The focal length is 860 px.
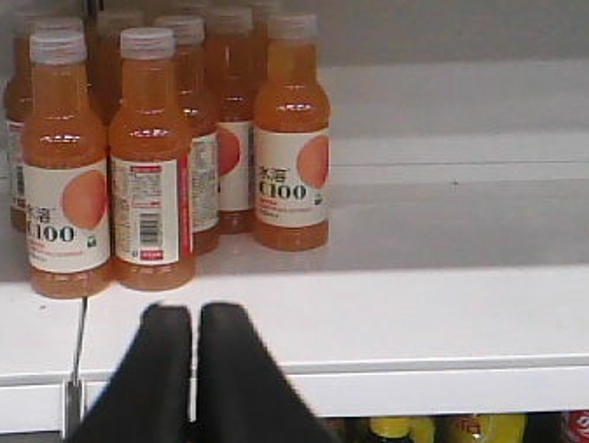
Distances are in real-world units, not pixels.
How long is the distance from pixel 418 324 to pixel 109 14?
351 millimetres

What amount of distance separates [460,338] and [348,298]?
8.8 cm

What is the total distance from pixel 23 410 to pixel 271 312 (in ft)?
0.617

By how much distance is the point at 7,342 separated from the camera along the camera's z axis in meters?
0.581

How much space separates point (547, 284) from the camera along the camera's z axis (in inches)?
27.59

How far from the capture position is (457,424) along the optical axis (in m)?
0.775

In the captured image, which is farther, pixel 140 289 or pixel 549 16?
pixel 549 16

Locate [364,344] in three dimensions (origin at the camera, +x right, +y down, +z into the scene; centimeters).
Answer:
(4.6, 8.2, 60.4)

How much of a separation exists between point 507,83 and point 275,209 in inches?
11.91

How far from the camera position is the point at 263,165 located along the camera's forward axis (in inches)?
28.32

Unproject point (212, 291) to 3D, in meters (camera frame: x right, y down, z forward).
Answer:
(-0.063, 0.054, 0.664)

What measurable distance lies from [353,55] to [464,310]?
0.307 meters

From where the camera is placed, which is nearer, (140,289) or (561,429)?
(140,289)

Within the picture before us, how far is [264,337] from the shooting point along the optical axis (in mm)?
605

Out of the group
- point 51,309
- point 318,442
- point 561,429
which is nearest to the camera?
point 318,442

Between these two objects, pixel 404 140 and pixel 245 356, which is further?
pixel 404 140

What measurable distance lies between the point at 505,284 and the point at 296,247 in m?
0.165

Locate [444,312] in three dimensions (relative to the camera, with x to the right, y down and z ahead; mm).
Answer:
(106, 65, 649)

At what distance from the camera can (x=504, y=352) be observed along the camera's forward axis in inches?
23.66

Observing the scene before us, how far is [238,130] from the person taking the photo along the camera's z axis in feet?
2.392

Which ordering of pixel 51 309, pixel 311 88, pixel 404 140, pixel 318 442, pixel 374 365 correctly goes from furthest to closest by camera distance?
pixel 404 140
pixel 311 88
pixel 51 309
pixel 374 365
pixel 318 442

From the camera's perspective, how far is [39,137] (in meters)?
0.602

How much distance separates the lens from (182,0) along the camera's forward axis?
0.807 meters
